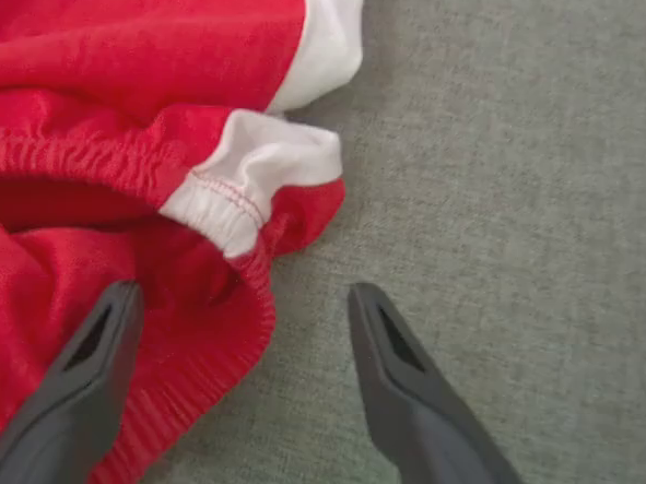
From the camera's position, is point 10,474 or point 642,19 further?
point 642,19

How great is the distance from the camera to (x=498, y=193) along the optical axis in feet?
0.529

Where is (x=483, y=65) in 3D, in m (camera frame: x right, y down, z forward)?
(0.050, -0.056, 0.179)

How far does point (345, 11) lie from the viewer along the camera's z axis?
0.464 ft

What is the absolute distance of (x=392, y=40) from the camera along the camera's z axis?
17.9 cm

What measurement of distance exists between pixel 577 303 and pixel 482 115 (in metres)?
0.060

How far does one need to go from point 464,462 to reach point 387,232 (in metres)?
0.084

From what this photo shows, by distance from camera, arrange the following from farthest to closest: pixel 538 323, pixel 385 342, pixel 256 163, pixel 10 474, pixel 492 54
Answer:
pixel 492 54 > pixel 538 323 > pixel 256 163 > pixel 385 342 > pixel 10 474

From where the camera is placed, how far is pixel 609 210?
164 millimetres

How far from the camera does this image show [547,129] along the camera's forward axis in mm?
172

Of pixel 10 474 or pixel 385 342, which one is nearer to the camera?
pixel 10 474

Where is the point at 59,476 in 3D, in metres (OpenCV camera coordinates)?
(-0.034, 0.031, 0.067)

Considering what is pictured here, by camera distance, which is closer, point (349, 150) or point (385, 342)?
point (385, 342)

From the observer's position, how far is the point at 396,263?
0.495 ft

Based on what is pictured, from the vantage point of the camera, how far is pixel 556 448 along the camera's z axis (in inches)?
5.52

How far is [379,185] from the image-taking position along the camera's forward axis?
158mm

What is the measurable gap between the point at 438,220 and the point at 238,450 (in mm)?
81

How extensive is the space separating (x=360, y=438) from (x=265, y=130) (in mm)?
79

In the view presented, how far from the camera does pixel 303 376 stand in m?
0.139

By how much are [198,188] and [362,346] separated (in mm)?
47

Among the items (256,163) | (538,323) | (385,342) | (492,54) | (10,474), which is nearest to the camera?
(10,474)

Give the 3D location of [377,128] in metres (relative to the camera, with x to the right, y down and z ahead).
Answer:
(0.016, -0.034, 0.165)

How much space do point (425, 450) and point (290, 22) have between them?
0.102m
